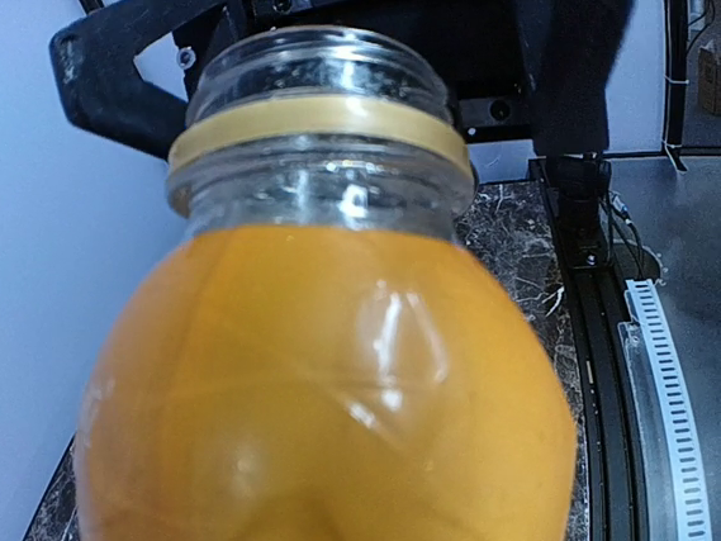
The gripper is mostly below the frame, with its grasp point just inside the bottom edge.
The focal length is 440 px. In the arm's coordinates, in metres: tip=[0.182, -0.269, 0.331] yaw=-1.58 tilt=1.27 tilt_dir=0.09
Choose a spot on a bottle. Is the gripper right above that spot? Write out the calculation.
Bottle: pixel (325, 421)
Going straight down, the gripper lands at: (315, 533)
Offset right in the image ≈ 0.020 m
Offset up in the image ≈ -0.006 m, ignoring height (the point only appears above the landing spot because of the viewpoint)
Image right, in the arm's axes = (cos(yaw), sin(yaw)) = (cos(-1.58), sin(-1.58)) = (-0.009, -1.000)
Image up, in the arm's axes = (-sin(yaw), cos(yaw)) = (1.000, -0.009)
Move = offset right * image right + offset up * image up = 0.020 * (-0.009, -1.000) + (-0.006) * (1.000, -0.009) = (-0.006, -0.020) m
New position = tip + move = (0.182, -0.269) + (-0.006, -0.020) = (0.176, -0.289) m
Distance to move = sqrt((-0.006)^2 + (-0.020)^2) = 0.021 m
Lined up (within 0.02 m)? 0.021 >= 0.02, so no
